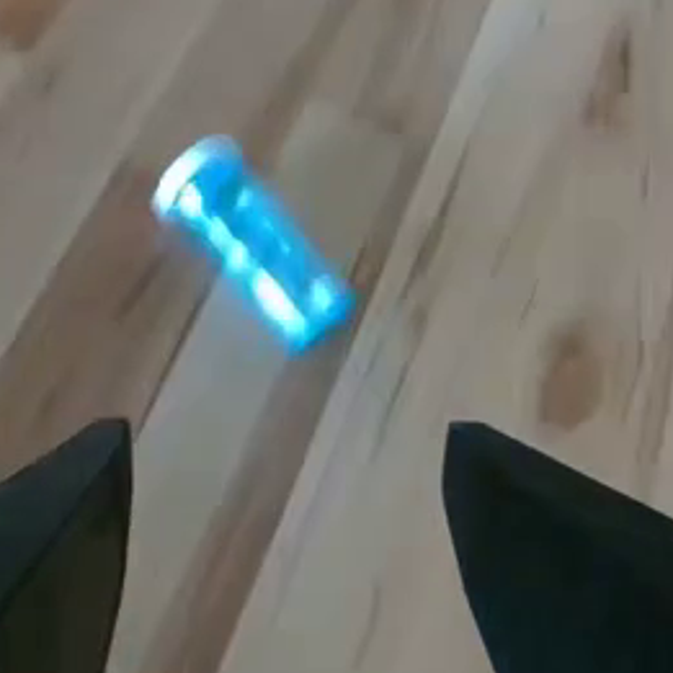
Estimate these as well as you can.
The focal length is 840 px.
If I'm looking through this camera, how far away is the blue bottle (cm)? 23.9
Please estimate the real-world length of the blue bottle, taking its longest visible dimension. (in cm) 6.5
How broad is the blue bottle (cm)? 2.5
